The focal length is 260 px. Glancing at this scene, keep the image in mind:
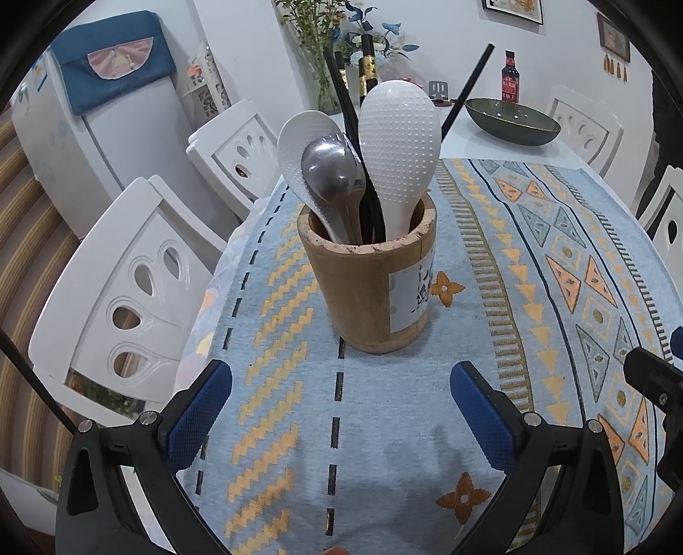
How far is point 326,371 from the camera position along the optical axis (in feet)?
0.734

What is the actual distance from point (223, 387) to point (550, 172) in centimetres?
62.3

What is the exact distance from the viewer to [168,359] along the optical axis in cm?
30.4

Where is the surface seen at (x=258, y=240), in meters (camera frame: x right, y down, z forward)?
(-0.111, -0.065, 0.354)

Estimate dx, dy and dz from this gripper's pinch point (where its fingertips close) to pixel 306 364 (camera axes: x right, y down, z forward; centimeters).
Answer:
(-2.8, 3.5, 10.1)

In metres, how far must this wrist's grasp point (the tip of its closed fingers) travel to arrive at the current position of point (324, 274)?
0.055

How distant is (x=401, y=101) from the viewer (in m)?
0.118

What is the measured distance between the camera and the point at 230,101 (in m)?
0.662

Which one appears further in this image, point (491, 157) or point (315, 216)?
point (491, 157)

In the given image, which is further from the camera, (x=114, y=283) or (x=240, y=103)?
(x=240, y=103)

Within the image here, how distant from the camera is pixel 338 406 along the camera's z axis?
0.202m

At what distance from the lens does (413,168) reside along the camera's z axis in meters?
0.137

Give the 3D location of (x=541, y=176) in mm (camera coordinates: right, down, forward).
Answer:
(397, -217, 361)

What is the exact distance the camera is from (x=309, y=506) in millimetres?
151

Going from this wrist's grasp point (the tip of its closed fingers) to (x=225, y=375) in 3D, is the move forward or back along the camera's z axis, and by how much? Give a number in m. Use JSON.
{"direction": "back", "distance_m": 0.028}

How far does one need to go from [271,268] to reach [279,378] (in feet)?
0.465

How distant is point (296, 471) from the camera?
17.1 centimetres

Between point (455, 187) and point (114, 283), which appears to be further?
point (455, 187)

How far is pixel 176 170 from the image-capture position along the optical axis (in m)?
0.818

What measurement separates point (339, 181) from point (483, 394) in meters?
0.152

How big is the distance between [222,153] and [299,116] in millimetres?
412

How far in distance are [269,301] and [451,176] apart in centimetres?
35.6

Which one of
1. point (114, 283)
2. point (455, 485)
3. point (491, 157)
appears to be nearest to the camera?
point (455, 485)

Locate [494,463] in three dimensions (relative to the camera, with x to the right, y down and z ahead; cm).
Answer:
(5.2, 5.9, 6.1)

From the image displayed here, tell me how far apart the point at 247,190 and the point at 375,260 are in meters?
0.477

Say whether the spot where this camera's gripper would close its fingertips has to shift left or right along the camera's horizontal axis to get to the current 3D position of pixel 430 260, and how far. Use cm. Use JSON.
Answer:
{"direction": "right", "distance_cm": 5.9}

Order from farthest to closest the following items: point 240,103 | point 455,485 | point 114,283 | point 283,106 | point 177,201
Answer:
point 283,106 > point 240,103 > point 177,201 > point 114,283 > point 455,485
